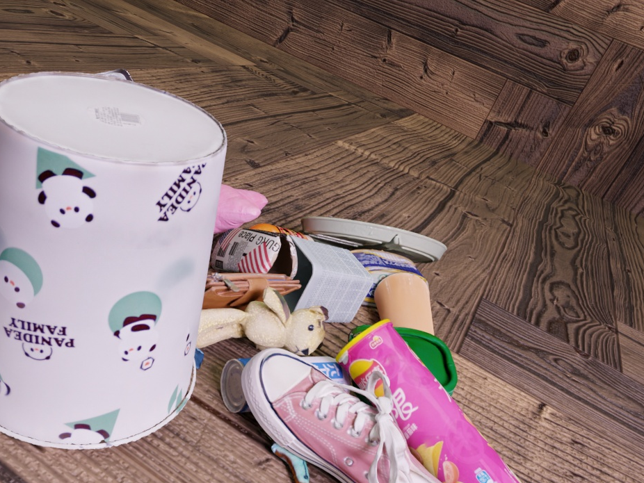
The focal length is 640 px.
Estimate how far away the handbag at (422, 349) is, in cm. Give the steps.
Endpoints: (351, 330), (456, 385)
Actual size ≈ 14.0 cm
Size in the image = sqrt((456 - 351)^2 + (385 - 330)^2) = 119 px
Depth = focal length * actual size / size in the image = 640 * 14.0 / 119 = 75.3 cm
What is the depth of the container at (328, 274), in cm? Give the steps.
Endpoints: (294, 278), (372, 278)
Actual size ≈ 10.5 cm
Size in the image = 372 - 294 = 78 px
Depth = focal length * actual size / size in the image = 640 * 10.5 / 78 = 86.2 cm
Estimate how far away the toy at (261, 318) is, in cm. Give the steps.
Endpoints: (200, 318), (324, 327)
Actual size ≈ 13.8 cm
Size in the image = sqrt((324 - 200)^2 + (327 - 318)^2) = 124 px
Depth = focal length * actual size / size in the image = 640 * 13.8 / 124 = 71.2 cm
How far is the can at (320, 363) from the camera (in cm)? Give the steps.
Endpoints: (220, 393), (336, 361)
Actual size ≈ 12.6 cm
Size in the image = sqrt((336 - 220)^2 + (393 - 361)^2) = 120 px
Depth = focal length * actual size / size in the image = 640 * 12.6 / 120 = 67.2 cm
